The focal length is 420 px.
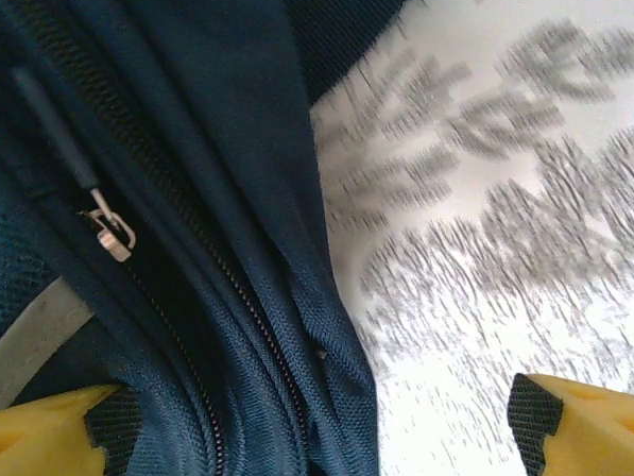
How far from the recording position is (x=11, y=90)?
0.272 feet

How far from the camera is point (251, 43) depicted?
0.10m

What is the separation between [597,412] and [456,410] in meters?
0.06

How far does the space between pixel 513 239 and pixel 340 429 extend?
70 millimetres

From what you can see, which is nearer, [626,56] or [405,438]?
[626,56]

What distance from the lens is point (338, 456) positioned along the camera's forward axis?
116 mm

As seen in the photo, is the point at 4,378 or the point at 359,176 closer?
the point at 4,378

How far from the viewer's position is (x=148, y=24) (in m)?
0.09

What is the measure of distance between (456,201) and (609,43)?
2.01 inches

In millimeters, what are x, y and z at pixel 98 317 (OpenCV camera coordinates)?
(-47, 17, 88)

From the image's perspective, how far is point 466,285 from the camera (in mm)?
116

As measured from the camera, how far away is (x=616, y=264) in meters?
0.11

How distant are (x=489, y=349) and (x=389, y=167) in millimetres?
60

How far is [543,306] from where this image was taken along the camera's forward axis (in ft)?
0.38

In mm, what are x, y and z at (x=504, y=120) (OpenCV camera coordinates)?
(48, -30, 105)

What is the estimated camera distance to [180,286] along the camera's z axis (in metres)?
0.10

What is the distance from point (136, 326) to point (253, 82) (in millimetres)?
61

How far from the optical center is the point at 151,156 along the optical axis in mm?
91

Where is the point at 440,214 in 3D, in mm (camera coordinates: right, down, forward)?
(33, -6, 112)

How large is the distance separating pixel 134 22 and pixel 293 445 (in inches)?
4.34

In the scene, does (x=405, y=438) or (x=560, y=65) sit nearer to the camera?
(x=560, y=65)
